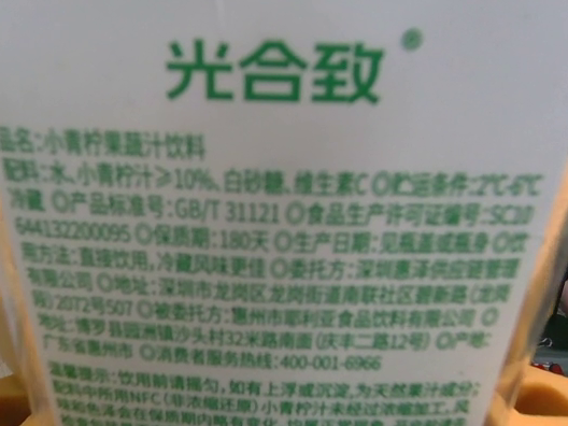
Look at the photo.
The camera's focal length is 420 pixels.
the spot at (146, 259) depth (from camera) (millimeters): 49
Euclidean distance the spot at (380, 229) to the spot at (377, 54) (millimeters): 19
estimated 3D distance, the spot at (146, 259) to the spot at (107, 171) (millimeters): 11
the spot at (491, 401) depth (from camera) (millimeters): 56
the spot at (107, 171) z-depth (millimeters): 46
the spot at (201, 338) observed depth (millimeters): 52
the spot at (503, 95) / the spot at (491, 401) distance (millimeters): 39
